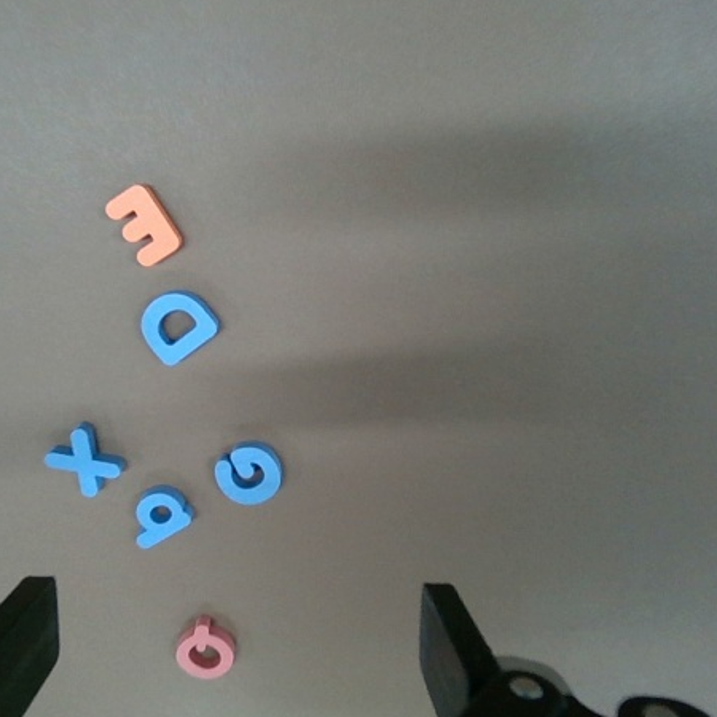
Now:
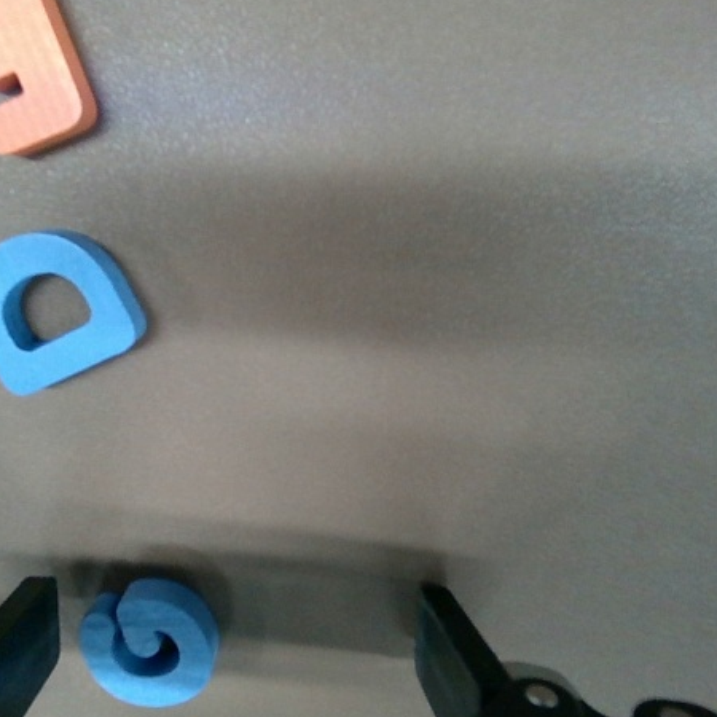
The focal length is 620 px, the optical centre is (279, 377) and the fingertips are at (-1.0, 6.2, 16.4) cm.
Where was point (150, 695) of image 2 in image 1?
[254, 496]
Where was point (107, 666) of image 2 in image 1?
[231, 487]
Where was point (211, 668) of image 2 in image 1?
[280, 476]
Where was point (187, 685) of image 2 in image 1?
[271, 487]
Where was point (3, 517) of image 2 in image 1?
[169, 427]
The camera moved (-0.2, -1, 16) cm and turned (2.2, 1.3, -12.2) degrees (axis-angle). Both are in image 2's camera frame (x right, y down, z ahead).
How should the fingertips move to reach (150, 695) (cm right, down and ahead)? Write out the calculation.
In image 1: (254, 496)
Lens distortion: small
With the camera's turn undone = (254, 496) rotated by (-2.2, -1.3, 12.2) degrees = (212, 511)
Parallax in y = 511 − 695 = -184 px
Pixels from centre = 511 − 377 = 134 px
Depth = (focal length × move down − pixels from centre × move ahead) ÷ parallax = (620 × (-1) − 134 × 16) ÷ (-184) = (-620 − 2144) ÷ (-184) = -2764 ÷ (-184) = 15.0 cm
Right of the camera = (x − centre x) × depth ÷ focal length = (150 − 279) × 15.0 ÷ 620 = -3.1 cm
Down from the camera = (y − centre y) × depth ÷ focal length = (695 − 377) × 15.0 ÷ 620 = 7.7 cm
From the fingertips = (right, down, depth) − fingertips = (-3.1, 7.7, 15.0) − (-1.0, 6.2, 16.4) = (-2.1, 1.5, -1.4) cm
Is that point where the fingertips would close? maybe
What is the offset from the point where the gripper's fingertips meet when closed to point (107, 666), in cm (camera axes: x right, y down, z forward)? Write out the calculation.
In image 1: (231, 487)
Lens distortion: small
With the camera's turn undone = (231, 487) rotated by (-2.2, -1.3, 12.2) degrees = (192, 498)
Parallax in y = 498 − 666 = -168 px
Pixels from centre = 498 − 377 = 121 px
Depth = (focal length × move down − pixels from centre × move ahead) ÷ parallax = (620 × (-1) − 121 × 16) ÷ (-168) = (-620 − 1936) ÷ (-168) = -2556 ÷ (-168) = 15.2 cm
Right of the camera = (x − centre x) × depth ÷ focal length = (107 − 279) × 15.2 ÷ 620 = -4.2 cm
Down from the camera = (y − centre y) × depth ÷ focal length = (666 − 377) × 15.2 ÷ 620 = 7.1 cm
From the fingertips = (right, down, depth) − fingertips = (-4.2, 7.1, 15.2) − (-1.0, 6.2, 16.4) = (-3.2, 0.9, -1.2) cm
Is that point where the fingertips would close? maybe
